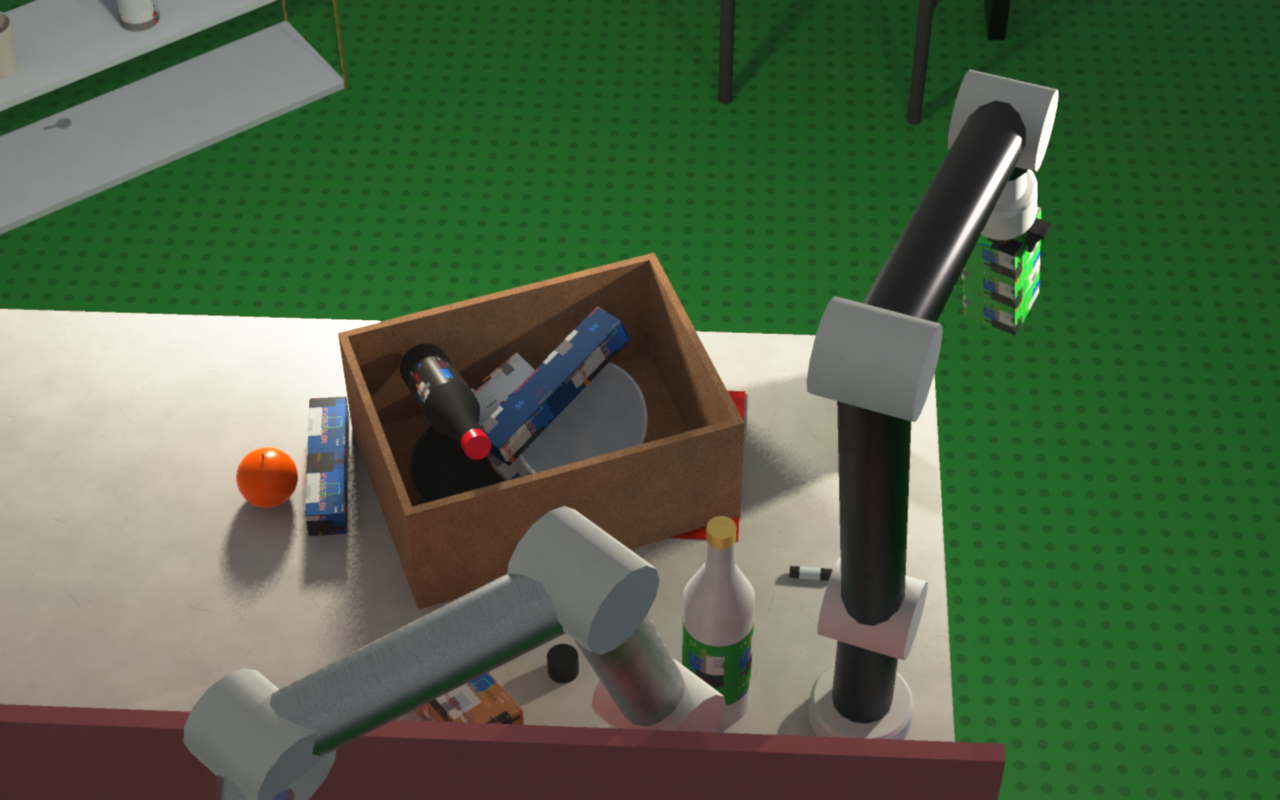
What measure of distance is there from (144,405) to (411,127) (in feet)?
5.60

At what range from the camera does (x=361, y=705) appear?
1908mm

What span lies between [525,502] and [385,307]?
161.5cm

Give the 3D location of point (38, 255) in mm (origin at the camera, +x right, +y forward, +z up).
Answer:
(-1129, 4116, 271)

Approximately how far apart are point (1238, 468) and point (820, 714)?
1.60 meters

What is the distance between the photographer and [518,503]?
246.1 centimetres

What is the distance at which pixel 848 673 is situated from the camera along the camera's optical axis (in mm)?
2328

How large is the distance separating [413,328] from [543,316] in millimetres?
166

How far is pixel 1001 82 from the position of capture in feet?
7.38

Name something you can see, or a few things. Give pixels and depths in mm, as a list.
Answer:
- battery [810, 573]: 2550 mm
- box [554, 385]: 2522 mm

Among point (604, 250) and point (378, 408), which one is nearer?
point (378, 408)

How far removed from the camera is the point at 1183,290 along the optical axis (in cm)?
403.6

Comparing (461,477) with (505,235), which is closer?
(461,477)

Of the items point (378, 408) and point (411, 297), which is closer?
point (378, 408)

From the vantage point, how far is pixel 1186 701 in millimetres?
3417

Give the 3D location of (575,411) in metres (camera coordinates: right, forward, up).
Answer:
(-0.077, 2.606, -0.014)

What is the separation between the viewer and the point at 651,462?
8.173 ft

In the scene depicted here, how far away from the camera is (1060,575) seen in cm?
358.7
